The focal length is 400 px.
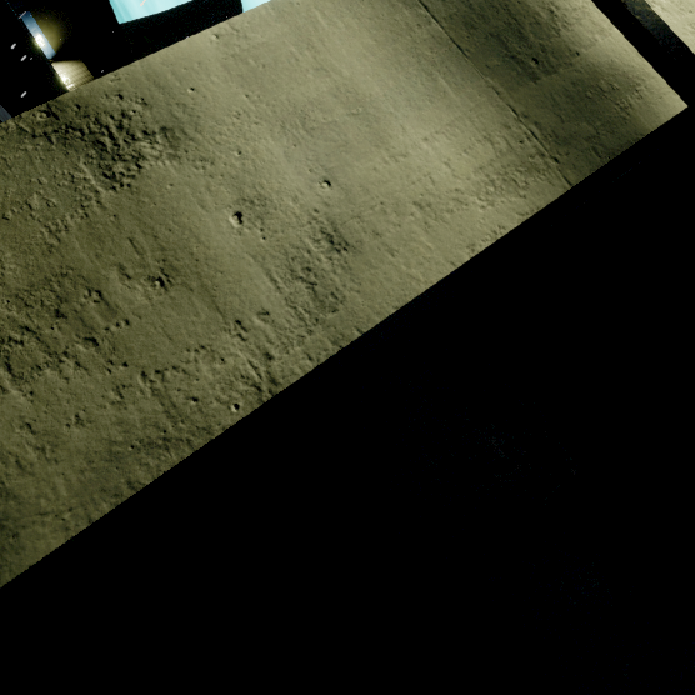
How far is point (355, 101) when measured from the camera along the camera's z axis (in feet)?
3.43

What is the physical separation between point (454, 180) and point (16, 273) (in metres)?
1.06

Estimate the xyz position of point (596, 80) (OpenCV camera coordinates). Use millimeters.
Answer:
(723, -778, 1176)

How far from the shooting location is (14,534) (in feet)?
2.48

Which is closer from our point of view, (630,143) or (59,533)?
(59,533)

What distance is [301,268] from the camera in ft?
3.08

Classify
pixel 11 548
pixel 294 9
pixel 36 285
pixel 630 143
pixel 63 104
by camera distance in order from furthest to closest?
pixel 630 143 > pixel 294 9 > pixel 63 104 > pixel 36 285 > pixel 11 548

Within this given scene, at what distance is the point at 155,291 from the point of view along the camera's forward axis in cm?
88

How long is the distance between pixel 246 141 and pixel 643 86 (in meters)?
1.17

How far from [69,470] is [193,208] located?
2.05 feet

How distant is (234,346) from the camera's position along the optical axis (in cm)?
88

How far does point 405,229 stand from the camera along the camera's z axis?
100 cm

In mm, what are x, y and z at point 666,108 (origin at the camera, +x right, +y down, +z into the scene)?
(932, -702, 1192)

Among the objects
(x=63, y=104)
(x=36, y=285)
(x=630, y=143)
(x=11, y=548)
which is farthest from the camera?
(x=630, y=143)

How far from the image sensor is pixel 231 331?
888 millimetres

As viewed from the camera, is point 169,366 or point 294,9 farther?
point 294,9

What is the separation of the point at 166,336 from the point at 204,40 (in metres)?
0.80

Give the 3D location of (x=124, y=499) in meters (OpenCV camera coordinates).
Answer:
(-0.45, 0.30, 0.80)

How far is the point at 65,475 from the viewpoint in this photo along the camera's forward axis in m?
0.79

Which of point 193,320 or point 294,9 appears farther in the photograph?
point 294,9

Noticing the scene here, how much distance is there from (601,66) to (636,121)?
0.20m

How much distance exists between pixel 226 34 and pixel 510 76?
2.60 ft

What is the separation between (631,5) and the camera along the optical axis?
1183 millimetres
